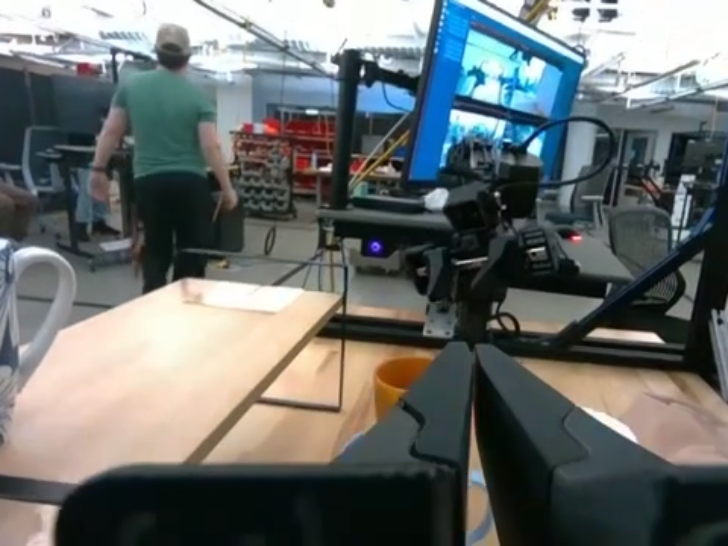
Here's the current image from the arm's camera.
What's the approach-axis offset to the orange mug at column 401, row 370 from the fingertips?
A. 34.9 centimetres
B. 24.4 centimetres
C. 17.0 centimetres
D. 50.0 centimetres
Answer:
A
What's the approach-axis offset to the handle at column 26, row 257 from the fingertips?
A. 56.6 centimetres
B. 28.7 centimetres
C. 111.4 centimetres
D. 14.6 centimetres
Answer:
D
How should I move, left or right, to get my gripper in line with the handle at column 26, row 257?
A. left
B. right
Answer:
A
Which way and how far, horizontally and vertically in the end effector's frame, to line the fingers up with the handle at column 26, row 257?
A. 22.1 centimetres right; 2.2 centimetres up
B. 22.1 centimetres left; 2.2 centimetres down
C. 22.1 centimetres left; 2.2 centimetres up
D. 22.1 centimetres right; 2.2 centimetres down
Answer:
B
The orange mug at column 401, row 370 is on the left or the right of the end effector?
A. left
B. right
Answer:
A
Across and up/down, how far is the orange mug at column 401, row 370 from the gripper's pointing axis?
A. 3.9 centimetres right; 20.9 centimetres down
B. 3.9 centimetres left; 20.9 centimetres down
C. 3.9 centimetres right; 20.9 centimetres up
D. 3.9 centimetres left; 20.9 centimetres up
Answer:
B
